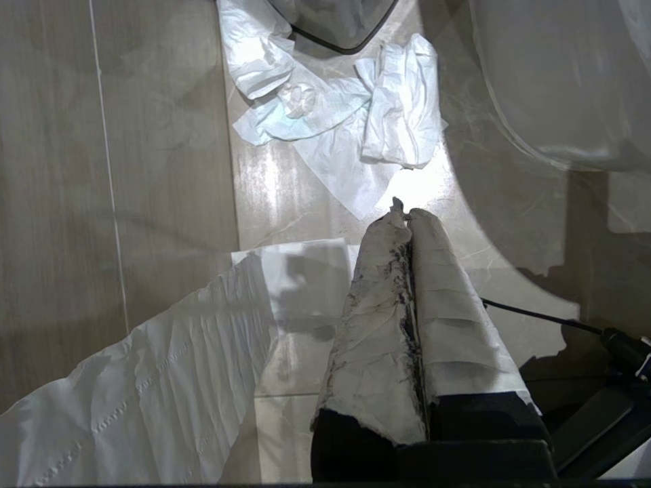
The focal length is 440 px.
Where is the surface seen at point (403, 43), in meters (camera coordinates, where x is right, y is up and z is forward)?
(0.105, 0.268, 0.581)

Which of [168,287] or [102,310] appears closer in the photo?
[102,310]

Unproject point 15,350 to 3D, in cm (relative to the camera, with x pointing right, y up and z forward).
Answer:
(-16.4, -5.7, 24.5)

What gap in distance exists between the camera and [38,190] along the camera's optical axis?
0.269 m

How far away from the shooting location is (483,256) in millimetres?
596

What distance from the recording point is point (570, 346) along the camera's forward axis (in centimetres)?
59.4

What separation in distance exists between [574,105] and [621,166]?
8.8cm

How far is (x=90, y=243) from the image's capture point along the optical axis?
0.312m

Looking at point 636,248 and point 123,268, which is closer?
point 123,268

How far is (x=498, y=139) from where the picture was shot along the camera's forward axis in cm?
58.3

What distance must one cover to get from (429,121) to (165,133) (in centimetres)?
32.3

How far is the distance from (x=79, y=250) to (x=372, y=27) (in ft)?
1.507

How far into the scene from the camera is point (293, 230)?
0.625 meters

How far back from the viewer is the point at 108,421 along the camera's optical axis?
0.526 ft

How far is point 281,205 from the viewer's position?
2.045 ft

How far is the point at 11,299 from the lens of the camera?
24.5cm

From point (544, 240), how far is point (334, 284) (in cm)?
30.0

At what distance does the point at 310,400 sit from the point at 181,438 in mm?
451

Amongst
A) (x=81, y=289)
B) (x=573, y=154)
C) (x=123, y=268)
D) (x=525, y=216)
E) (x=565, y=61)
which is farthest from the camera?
(x=525, y=216)

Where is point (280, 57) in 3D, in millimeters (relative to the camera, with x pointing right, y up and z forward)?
(-56, 239, 570)

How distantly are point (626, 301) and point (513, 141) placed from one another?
0.280 metres

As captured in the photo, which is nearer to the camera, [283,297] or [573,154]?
[573,154]

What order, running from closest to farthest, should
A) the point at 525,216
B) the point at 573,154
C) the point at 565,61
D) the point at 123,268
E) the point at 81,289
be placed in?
the point at 81,289
the point at 123,268
the point at 565,61
the point at 573,154
the point at 525,216
